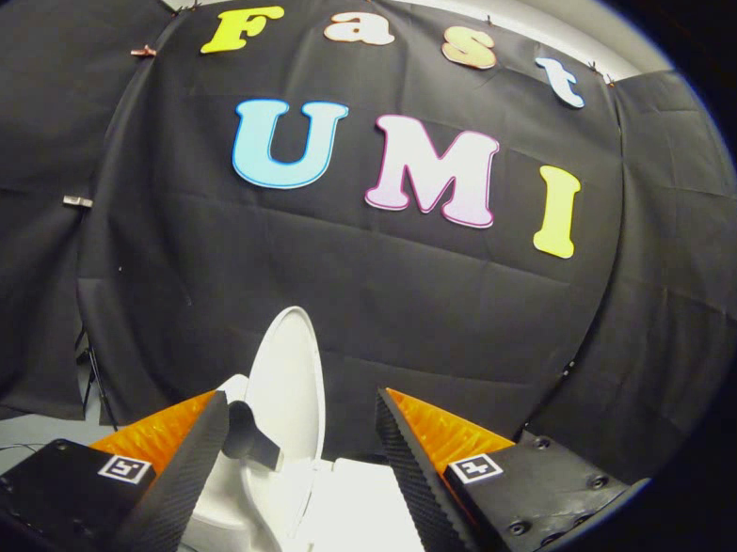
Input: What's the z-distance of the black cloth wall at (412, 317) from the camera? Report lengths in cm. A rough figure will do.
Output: 88 cm
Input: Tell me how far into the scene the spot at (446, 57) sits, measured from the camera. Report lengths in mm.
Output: 756 mm
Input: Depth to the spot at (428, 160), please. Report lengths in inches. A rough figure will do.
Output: 32 in
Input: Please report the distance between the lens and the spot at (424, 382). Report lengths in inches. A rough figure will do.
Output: 36 in
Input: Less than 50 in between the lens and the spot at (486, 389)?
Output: yes
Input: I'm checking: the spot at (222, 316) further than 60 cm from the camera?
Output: yes
